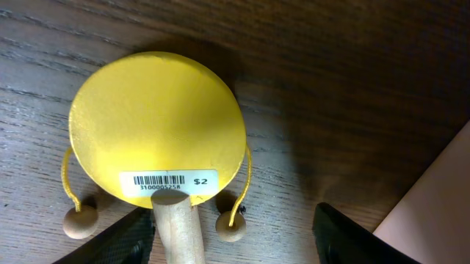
From the viewpoint of this photo, the wooden stick at (177, 215) is 7 cm away.
In the gripper's camera frame, the direction toward the wooden stick at (177, 215) is up.
To center on the wooden stick at (177, 215), the arm must translate left.
